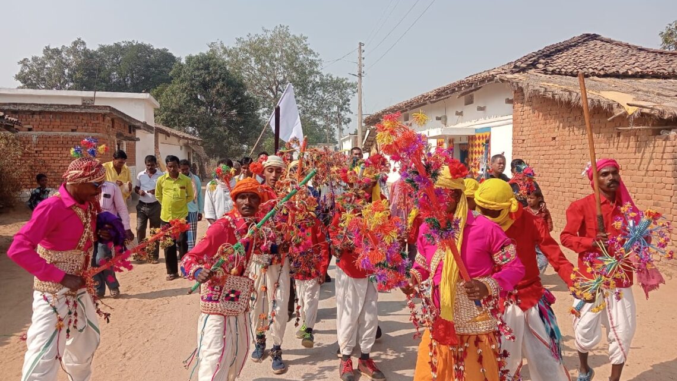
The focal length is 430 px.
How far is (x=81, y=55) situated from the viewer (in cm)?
5722

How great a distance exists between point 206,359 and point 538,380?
2488 mm

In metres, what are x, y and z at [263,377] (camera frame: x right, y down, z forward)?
(-0.71, 1.76, 4.03)

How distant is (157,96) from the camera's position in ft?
135

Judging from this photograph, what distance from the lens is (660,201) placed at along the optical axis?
25.1 ft

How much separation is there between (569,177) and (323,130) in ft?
176

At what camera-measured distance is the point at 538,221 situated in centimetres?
353

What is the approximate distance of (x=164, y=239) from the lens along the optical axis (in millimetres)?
3986

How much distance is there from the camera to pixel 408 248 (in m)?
7.30

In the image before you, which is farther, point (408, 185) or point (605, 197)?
point (605, 197)

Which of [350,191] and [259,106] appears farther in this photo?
[259,106]

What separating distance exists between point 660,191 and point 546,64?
582cm

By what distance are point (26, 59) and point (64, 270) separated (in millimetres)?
66963

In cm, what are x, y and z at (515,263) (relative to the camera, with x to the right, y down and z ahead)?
(113, 46, 271)

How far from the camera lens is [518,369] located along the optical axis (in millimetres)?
3295

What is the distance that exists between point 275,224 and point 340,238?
657mm

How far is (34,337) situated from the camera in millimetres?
3033

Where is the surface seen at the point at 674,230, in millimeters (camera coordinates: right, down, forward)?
(5837, 690, 7391)

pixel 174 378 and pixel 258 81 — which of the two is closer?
pixel 174 378

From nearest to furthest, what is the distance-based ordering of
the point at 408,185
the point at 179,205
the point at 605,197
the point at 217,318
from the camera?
the point at 408,185, the point at 217,318, the point at 605,197, the point at 179,205

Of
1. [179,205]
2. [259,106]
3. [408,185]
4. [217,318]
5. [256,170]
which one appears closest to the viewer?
[408,185]

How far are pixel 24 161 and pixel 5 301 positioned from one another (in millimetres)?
11050

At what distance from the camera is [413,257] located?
7.30 meters
